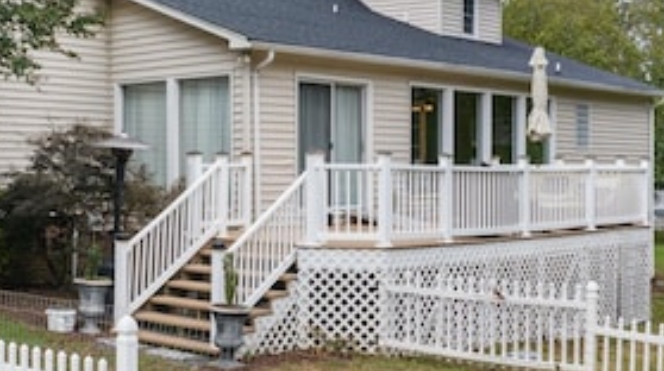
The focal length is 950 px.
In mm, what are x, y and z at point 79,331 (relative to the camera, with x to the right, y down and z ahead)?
(-2795, 1628, 10316)

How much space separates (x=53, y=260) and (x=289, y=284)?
434 centimetres

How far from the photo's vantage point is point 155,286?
10.6 metres

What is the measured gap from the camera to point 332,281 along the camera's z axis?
10.6 m

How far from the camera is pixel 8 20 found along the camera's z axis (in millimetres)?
10042

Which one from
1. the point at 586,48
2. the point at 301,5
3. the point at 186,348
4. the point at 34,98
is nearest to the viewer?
the point at 186,348

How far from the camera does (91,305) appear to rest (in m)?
10.3

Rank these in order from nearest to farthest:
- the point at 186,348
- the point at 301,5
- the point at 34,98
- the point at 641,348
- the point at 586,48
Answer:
the point at 186,348
the point at 641,348
the point at 34,98
the point at 301,5
the point at 586,48

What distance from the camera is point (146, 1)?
13815 millimetres

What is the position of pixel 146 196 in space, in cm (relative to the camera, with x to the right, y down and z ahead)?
(-249, 14, 1261)

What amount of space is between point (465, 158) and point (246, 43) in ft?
19.4

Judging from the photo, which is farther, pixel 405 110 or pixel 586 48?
pixel 586 48

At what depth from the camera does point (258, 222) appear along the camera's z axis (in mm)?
10319

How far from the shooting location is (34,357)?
5.33 meters

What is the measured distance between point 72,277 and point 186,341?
12.8 feet

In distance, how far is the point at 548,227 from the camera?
13.2 m

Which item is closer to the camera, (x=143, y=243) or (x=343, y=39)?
(x=143, y=243)

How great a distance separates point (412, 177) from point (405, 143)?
4.48 meters

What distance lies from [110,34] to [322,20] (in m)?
3.75

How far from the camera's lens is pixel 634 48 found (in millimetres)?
37339

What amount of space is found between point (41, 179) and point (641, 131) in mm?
15423

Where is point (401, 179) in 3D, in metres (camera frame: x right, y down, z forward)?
(0.76, -0.07, 11.03)
